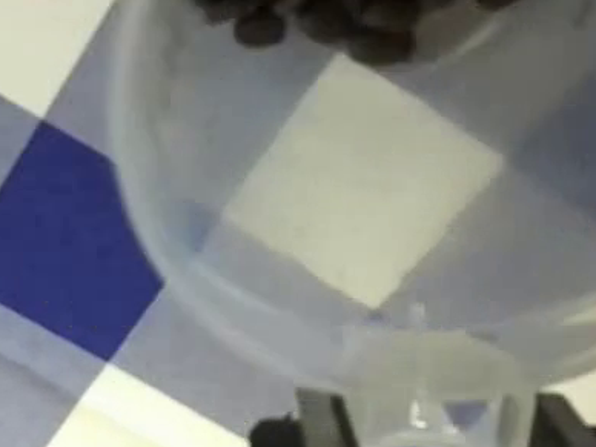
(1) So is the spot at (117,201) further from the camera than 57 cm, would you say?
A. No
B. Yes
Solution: A.
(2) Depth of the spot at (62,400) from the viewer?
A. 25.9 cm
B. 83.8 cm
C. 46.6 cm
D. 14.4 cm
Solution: A.
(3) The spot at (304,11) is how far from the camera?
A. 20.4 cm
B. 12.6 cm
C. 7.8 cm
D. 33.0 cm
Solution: A.
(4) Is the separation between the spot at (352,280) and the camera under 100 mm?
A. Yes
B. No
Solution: B.
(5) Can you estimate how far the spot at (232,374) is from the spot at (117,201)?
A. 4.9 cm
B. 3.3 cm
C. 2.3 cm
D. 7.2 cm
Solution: A.
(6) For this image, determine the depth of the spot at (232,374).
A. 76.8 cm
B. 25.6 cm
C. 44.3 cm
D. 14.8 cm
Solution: B.
